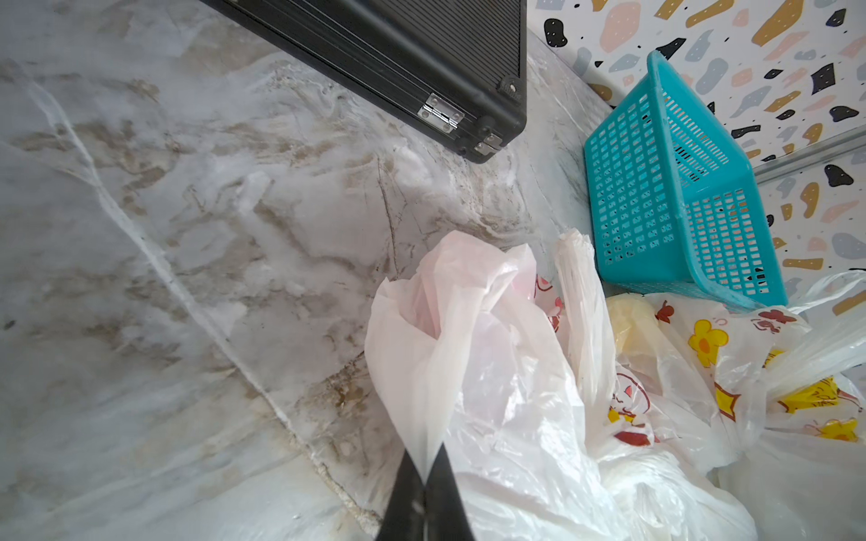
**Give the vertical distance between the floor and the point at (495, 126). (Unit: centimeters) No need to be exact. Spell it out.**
Five centimetres

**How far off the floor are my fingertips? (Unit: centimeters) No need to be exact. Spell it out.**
Eleven centimetres

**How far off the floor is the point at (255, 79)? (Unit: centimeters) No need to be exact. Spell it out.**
Zero centimetres

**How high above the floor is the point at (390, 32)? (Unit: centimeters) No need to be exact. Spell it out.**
Six centimetres

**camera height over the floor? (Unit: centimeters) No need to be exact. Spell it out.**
Twenty centimetres

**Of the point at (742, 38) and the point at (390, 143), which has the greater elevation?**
The point at (742, 38)

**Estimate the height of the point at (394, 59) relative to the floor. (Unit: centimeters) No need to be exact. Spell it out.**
Four centimetres

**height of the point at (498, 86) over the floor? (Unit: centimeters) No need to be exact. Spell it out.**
Six centimetres

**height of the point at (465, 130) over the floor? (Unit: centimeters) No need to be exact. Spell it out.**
Three centimetres

